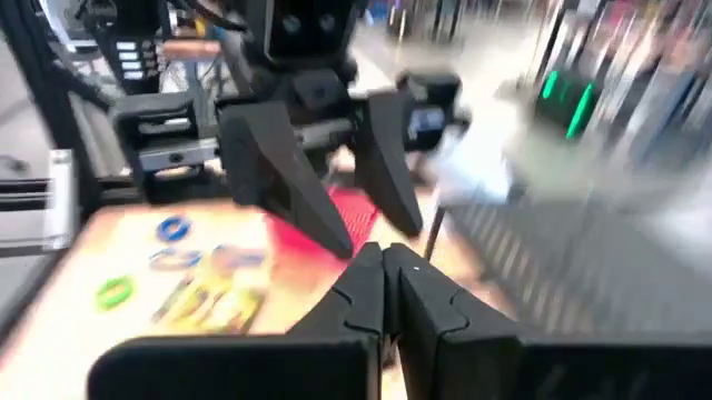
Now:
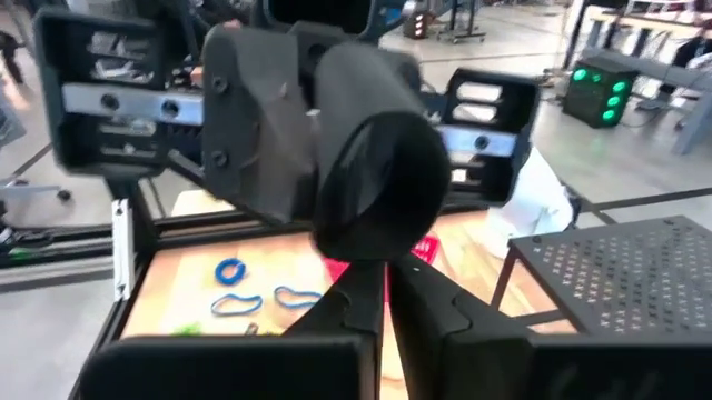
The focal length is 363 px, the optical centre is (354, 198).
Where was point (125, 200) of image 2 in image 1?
[66, 151]
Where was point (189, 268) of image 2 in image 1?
[131, 224]
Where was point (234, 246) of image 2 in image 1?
[181, 206]
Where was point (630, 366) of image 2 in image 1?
on the gripper
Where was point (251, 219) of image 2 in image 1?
[202, 183]
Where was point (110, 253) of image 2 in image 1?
[48, 205]
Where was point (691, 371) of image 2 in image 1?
on the gripper
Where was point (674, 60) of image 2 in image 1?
[633, 84]
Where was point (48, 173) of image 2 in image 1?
out of view
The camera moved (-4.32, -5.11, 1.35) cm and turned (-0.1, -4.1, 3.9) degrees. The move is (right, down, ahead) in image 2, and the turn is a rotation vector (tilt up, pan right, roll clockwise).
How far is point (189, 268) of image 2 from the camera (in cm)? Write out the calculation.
Same point in image 1: (131, 224)
Lens distortion: small
With the camera's turn undone = (131, 224) rotated by (0.1, 4.1, -3.9) degrees = (167, 236)
Disparity in y = 236 − 268 = -32 px
Pixels from centre = 236 − 198 = 38 px
Depth = (focal length × move down − pixels from centre × move ahead) ÷ disparity = (363 × (-5.11) − 38 × 1.35) ÷ (-32) = (-1854.93 − 51.3) ÷ (-32) = -1906.23 ÷ (-32) = 59.6 cm
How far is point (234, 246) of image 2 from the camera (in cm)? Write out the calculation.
Same point in image 1: (181, 206)
Lens distortion: small
With the camera's turn undone = (181, 206) rotated by (0.1, 4.1, -3.9) degrees = (213, 216)
Disparity in y = 216 − 246 = -30 px
Pixels from centre = 216 − 198 = 18 px
Depth = (focal length × move down − pixels from centre × move ahead) ÷ disparity = (363 × (-5.11) − 18 × 1.35) ÷ (-30) = (-1854.93 − 24.3) ÷ (-30) = -1879.23 ÷ (-30) = 62.6 cm
